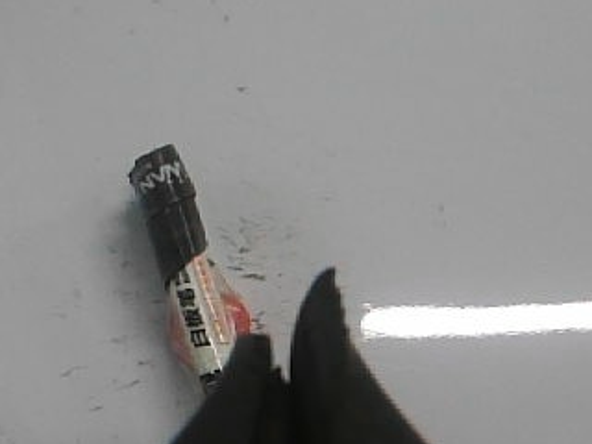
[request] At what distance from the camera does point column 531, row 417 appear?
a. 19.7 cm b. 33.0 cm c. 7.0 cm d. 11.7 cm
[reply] b. 33.0 cm
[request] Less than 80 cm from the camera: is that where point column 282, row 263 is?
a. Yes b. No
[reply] a. Yes
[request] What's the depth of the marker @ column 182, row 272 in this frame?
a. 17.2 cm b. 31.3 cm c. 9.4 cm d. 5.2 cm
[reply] b. 31.3 cm
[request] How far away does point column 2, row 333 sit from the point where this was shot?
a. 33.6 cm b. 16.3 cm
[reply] a. 33.6 cm
